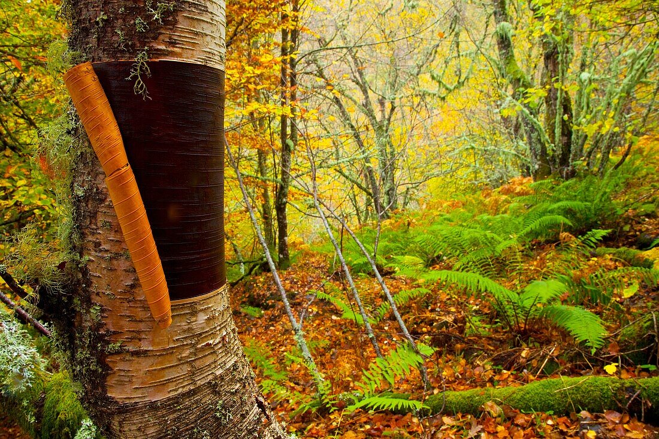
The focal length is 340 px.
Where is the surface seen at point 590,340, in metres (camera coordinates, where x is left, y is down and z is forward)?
(-2.00, 0.93, 2.58)

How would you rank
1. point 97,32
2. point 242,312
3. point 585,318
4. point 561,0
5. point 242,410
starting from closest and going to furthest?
point 97,32, point 242,410, point 585,318, point 561,0, point 242,312

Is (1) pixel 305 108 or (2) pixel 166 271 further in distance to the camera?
(1) pixel 305 108

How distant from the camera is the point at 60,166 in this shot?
1022 mm

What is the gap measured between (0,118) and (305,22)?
5.44m

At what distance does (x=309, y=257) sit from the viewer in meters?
8.88

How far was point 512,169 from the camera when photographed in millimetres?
11031

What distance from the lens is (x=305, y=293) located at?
21.2ft

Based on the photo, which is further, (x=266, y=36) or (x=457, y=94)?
(x=457, y=94)

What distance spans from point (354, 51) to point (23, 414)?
8.94m

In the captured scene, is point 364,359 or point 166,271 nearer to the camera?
point 166,271

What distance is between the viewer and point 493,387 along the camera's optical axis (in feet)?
8.99

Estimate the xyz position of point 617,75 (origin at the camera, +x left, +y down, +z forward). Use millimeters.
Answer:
(-5305, -2650, 6223)

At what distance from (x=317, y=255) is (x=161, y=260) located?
7940mm

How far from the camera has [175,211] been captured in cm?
99

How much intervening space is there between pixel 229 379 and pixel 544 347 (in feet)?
9.59

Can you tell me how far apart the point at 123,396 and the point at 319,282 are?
19.4 feet

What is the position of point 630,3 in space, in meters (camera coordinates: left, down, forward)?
(-4.12, -2.96, 4.62)

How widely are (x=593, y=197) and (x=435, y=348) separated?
13.2 ft

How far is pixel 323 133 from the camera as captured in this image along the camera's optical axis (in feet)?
33.6

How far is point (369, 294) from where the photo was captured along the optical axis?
4.96 meters

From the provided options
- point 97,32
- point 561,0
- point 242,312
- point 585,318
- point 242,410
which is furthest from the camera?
point 242,312

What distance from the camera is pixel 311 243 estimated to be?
1105 centimetres
